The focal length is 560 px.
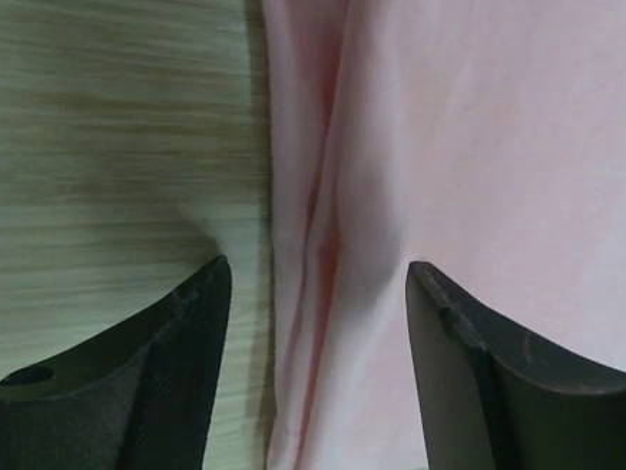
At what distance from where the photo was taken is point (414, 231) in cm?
15.1

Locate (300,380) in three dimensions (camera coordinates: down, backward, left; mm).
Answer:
(44, -175, 4)

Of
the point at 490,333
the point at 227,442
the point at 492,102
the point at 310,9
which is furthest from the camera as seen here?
the point at 227,442

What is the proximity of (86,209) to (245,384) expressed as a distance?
0.264 feet

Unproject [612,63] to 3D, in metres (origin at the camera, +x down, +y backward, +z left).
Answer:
(-0.047, -0.147, -0.082)

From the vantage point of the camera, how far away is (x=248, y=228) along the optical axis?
0.151m

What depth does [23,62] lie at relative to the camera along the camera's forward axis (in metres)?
0.108

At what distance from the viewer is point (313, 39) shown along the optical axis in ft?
0.396

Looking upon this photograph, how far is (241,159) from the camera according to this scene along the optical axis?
139 mm

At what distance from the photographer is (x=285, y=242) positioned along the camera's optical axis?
0.501 ft

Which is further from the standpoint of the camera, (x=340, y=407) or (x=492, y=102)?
(x=340, y=407)

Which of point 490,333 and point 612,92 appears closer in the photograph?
point 490,333

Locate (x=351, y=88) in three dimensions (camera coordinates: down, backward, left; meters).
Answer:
(-0.032, -0.119, -0.008)

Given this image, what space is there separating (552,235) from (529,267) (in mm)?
12

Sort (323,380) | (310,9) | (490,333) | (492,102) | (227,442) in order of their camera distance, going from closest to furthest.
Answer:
(490,333), (310,9), (492,102), (323,380), (227,442)

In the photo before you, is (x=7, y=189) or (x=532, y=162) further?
(x=532, y=162)

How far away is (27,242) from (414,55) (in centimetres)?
9.6

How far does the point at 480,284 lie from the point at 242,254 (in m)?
0.074

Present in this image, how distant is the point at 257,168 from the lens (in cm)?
14.2

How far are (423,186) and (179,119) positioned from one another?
62mm

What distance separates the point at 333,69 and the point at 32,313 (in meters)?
0.092

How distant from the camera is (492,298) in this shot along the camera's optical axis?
17.8cm

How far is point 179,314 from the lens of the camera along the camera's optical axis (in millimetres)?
103
